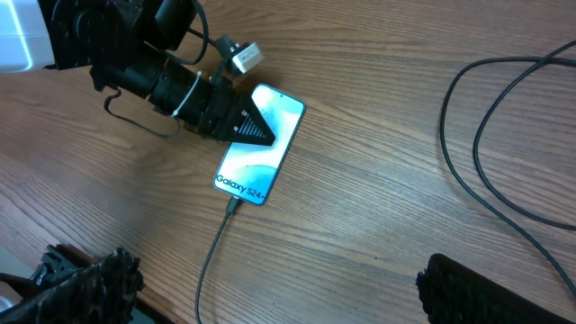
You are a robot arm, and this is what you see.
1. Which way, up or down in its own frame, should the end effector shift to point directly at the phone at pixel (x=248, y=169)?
Down
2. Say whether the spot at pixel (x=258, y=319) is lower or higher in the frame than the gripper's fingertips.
Lower
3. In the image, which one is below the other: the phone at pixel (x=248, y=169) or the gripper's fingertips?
The gripper's fingertips
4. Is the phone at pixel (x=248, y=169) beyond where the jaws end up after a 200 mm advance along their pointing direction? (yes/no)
Yes
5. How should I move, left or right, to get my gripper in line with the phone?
Left
